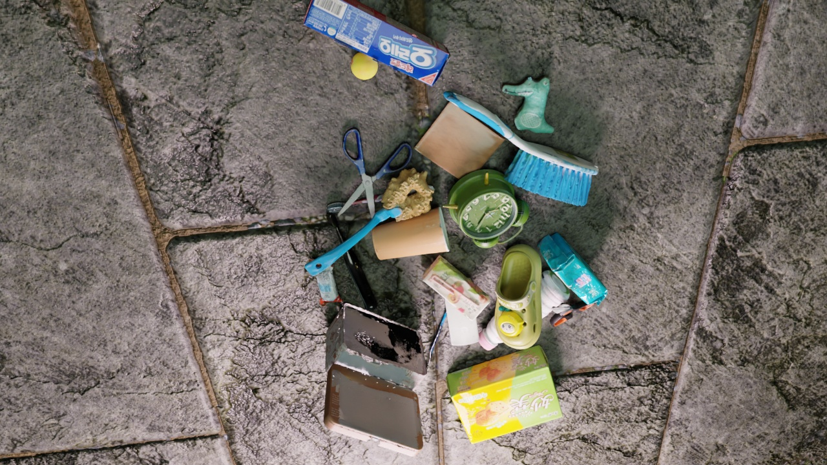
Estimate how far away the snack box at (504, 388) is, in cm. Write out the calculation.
Edge pixels: (455, 409), (553, 380)
True size across the view ≈ 21.2 cm
Apparent size = sqrt((553 - 455)^2 + (409 - 380)^2) = 102 px
Focal length ≈ 590 px
Depth = focal length * true size / apparent size = 590 * 21.2 / 102 = 122.6 cm
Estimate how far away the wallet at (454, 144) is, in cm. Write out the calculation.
Edge pixels: (431, 124), (485, 163)
True size across the view ≈ 10.9 cm
Apparent size = sqrt((485 - 431)^2 + (163 - 124)^2) = 67 px
Depth = focal length * true size / apparent size = 590 * 10.9 / 67 = 96.0 cm
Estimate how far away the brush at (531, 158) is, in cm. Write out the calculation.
Edge pixels: (444, 95), (597, 174)
True size across the view ≈ 27.6 cm
Apparent size = sqrt((597 - 444)^2 + (174 - 95)^2) = 172 px
Depth = focal length * true size / apparent size = 590 * 27.6 / 172 = 94.7 cm
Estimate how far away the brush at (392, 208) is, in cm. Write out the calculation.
Edge pixels: (305, 265), (433, 192)
True size across the view ≈ 24.2 cm
Apparent size = sqrt((433 - 305)^2 + (265 - 192)^2) = 147 px
Depth = focal length * true size / apparent size = 590 * 24.2 / 147 = 97.1 cm
